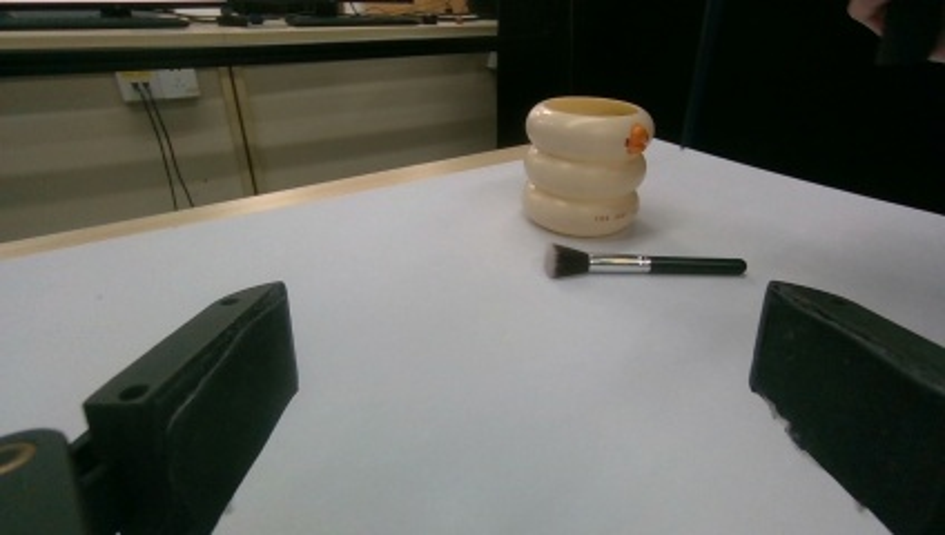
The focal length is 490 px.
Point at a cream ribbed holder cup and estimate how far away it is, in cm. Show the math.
Position in the image: (589, 130)
Edge pixels: (524, 162), (644, 169)
Apparent size = sqrt((644 - 524)^2 + (169 - 162)^2) = 120 px
Physical size ≈ 9.6 cm
Distance = focal length * physical size / apparent size = 490 * 9.6 / 120 = 39.2 cm
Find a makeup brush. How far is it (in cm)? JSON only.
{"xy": [569, 261], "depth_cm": 34.8}
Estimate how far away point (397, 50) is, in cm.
119.9
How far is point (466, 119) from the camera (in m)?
1.90
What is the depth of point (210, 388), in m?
0.07
